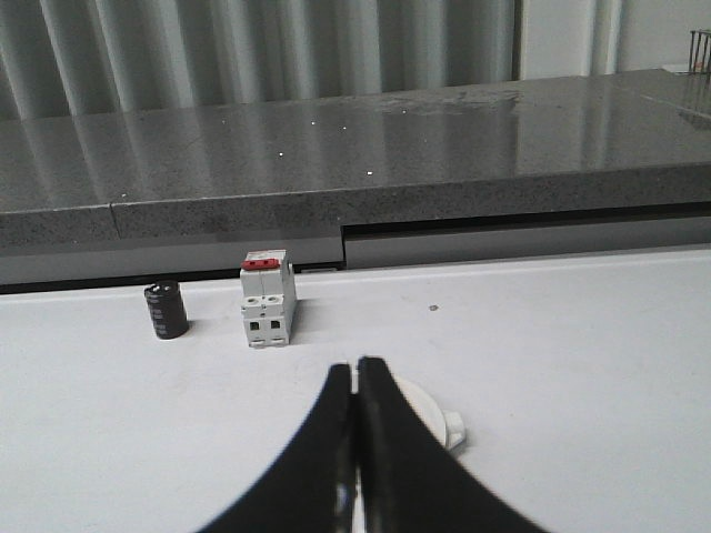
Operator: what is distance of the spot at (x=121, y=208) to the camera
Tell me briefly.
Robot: 55.4 cm from the camera.
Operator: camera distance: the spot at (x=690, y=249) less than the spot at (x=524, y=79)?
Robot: yes
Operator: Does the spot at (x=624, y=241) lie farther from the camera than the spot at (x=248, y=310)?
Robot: yes
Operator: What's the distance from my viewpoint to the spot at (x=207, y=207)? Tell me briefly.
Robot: 55.6 cm.
